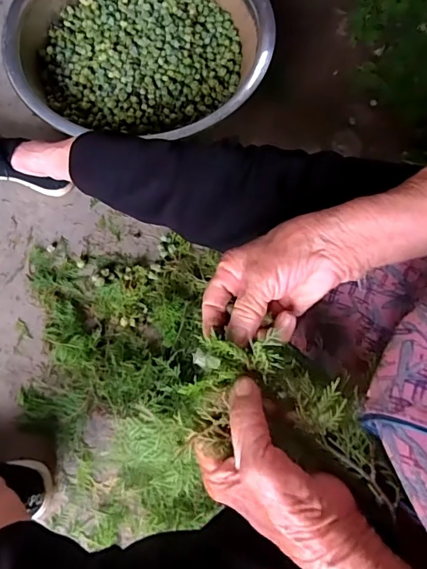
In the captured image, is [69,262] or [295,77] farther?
[295,77]

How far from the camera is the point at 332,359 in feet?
1.450

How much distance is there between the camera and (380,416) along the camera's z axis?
295 mm

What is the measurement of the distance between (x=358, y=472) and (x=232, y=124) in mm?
643

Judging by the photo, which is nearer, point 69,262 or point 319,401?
point 319,401

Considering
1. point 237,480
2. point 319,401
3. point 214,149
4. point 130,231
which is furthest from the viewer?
point 130,231

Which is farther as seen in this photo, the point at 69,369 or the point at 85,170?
the point at 69,369

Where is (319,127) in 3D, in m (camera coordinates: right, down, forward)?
(0.197, -0.299, 0.846)

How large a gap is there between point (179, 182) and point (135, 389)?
0.331 metres

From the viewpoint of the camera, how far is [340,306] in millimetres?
440

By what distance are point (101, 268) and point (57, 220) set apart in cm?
12.3

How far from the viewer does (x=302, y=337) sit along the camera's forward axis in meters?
0.471

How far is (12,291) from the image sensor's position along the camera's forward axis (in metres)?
0.716

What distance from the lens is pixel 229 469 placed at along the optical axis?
0.323 meters

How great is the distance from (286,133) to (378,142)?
0.531 ft

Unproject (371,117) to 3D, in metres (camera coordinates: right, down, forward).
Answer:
(0.289, -0.314, 0.845)

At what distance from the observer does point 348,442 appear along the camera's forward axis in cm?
34.5

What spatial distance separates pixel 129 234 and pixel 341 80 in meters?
0.511

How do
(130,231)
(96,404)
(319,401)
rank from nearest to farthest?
(319,401), (96,404), (130,231)

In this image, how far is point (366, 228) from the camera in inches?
13.59

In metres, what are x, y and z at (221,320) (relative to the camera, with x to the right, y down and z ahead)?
(0.004, 0.025, 0.370)

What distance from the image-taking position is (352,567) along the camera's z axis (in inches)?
11.67

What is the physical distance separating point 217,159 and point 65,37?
1.651 feet
